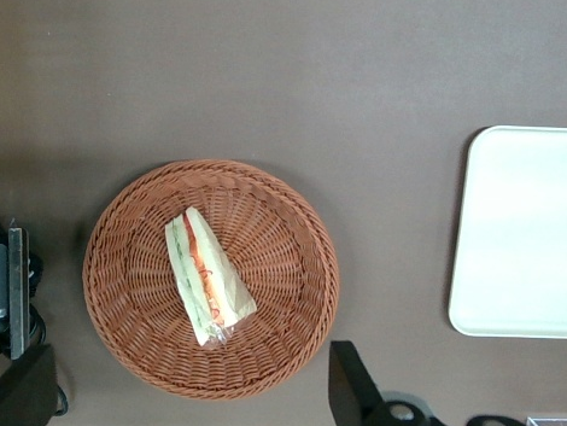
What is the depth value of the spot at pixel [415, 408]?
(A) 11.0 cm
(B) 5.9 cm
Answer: (A) 11.0 cm
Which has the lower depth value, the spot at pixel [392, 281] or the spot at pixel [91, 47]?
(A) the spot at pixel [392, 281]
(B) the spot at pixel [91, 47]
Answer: (B) the spot at pixel [91, 47]
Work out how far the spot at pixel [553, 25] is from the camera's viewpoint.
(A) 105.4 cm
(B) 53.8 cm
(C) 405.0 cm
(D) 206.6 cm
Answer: (B) 53.8 cm
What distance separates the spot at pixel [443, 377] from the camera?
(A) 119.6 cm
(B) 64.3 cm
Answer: (B) 64.3 cm
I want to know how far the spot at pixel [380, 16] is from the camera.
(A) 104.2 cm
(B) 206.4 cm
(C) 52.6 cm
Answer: (C) 52.6 cm
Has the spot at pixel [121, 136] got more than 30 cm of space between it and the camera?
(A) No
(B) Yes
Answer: (B) Yes
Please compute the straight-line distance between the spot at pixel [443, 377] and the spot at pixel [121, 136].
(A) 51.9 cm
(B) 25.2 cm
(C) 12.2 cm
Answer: (A) 51.9 cm
